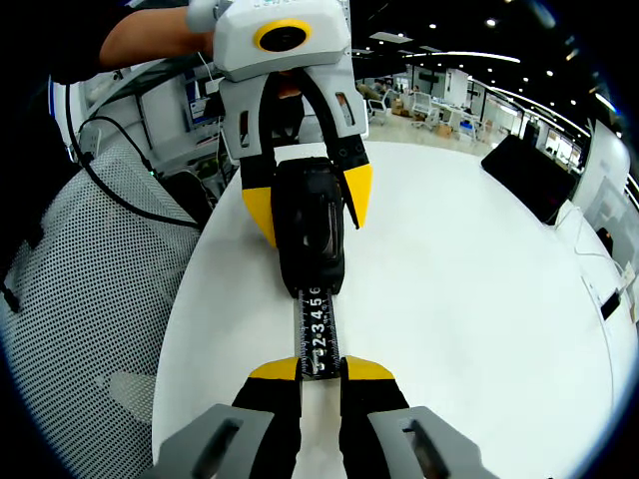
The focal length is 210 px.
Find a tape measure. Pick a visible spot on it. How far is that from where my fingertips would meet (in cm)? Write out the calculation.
Where the fingertips would meet: at (328, 349), depth ≈ 12.5 cm
Tape measure: at (318, 333), depth ≈ 12.8 cm
Forward = object depth - fingertip depth = 12.8 - 12.5 = 0.3 cm
Right of the fingertips ≈ -0.7 cm
Down from the fingertips ≈ -1.0 cm
Total distance = sqrt(forward^2 + right^2 + down^2) = sqrt(0.3^2 + (-0.7)^2 + (-1.0)^2) = 1.3 cm
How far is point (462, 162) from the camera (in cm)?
37.5
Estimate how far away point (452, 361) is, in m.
0.117
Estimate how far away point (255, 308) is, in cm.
15.5
